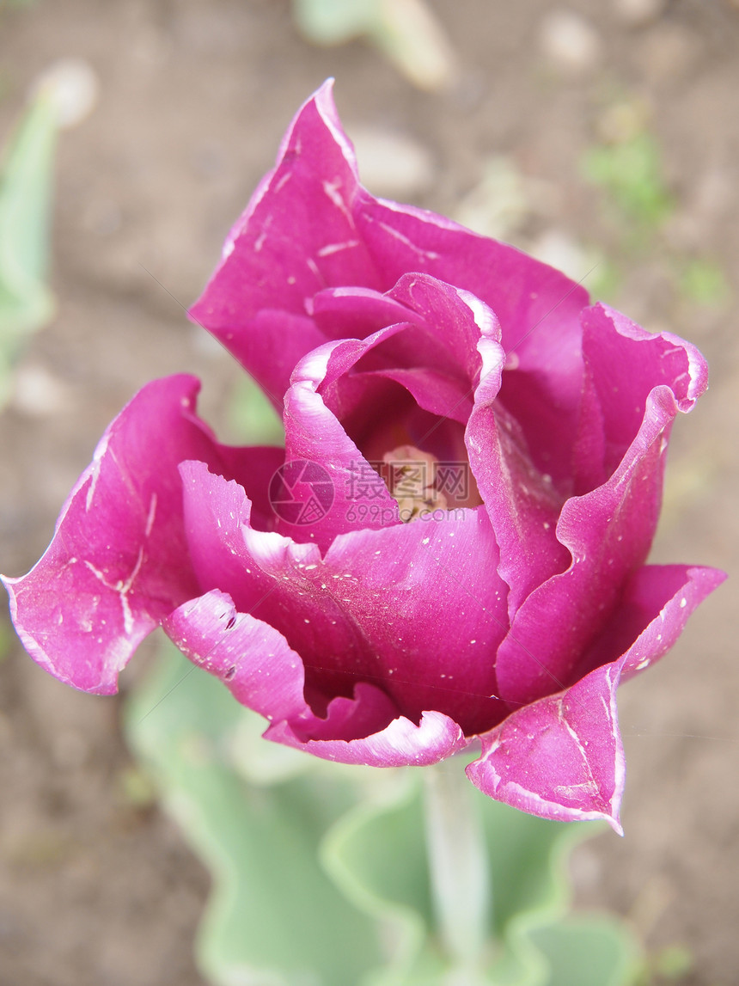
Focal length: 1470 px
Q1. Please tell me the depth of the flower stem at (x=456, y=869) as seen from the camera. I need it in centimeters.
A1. 22.7 centimeters.

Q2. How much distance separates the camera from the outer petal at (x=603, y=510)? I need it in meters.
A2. About 0.168 meters from the camera.

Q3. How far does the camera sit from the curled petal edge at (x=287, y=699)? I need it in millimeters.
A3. The depth is 172 millimeters.

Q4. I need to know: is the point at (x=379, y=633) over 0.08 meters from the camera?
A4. yes

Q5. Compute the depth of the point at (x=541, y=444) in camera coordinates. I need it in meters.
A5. 0.193 meters from the camera.

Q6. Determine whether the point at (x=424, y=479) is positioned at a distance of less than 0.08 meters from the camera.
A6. no

